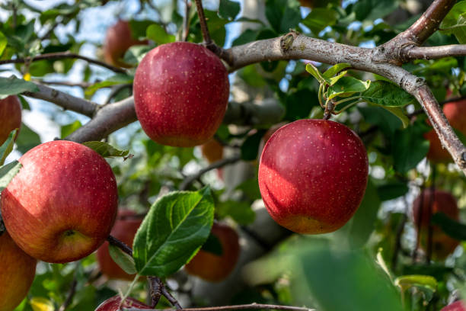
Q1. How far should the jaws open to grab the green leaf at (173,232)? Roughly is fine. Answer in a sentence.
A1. The true width of the green leaf at (173,232) is 0.04 meters.

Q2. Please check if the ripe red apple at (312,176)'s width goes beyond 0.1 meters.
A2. No.

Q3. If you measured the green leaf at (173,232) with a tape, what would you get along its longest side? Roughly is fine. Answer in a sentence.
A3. Judging from the image, the green leaf at (173,232) is about 0.07 meters long.

